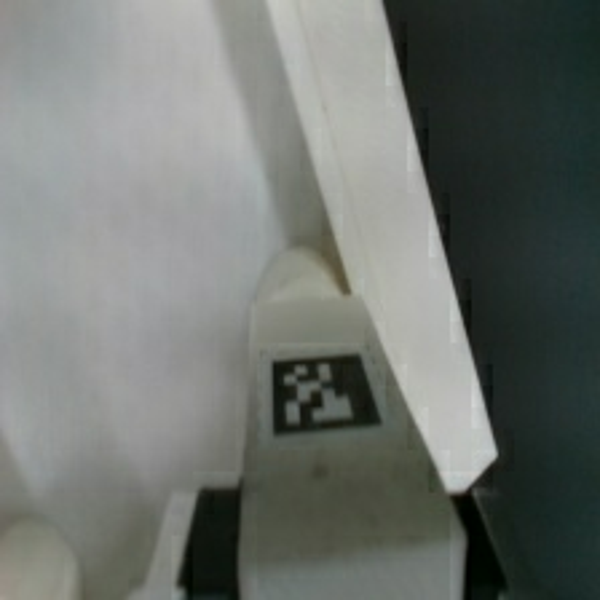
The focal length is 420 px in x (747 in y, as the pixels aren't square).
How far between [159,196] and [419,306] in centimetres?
8.7

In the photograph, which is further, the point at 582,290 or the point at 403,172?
the point at 582,290

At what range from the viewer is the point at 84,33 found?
13.5cm

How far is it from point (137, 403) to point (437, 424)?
10.4 centimetres

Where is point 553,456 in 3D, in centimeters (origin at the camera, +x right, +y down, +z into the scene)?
(9.9, 3.6, 16.9)

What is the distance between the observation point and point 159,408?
0.154 m

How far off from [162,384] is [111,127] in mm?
52

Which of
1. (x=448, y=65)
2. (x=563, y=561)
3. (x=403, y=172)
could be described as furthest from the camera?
(x=563, y=561)

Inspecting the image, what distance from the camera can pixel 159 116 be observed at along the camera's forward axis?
139 millimetres

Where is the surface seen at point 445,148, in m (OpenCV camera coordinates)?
(0.050, -0.029, 0.149)

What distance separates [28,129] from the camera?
5.43 inches

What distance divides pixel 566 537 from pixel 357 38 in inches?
5.77

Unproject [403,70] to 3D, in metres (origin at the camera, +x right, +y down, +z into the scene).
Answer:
(0.034, -0.043, 0.144)

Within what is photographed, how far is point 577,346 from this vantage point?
0.163 meters

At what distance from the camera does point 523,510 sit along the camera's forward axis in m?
0.172

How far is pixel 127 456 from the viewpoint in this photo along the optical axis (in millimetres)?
156

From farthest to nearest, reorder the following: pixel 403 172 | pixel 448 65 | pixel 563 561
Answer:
pixel 563 561, pixel 448 65, pixel 403 172

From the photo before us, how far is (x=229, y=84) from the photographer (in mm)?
139

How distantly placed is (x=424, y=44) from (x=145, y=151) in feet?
0.313

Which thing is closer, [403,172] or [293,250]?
[403,172]

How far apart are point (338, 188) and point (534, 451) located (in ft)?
0.353

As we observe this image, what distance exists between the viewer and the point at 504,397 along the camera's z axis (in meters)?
0.164
